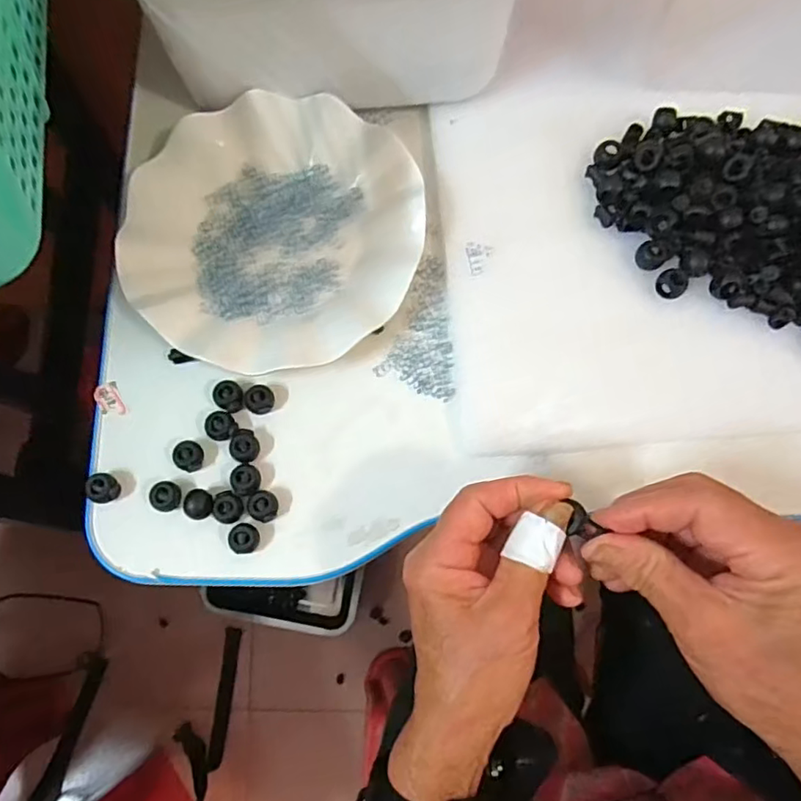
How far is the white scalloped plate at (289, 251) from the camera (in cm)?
36.6
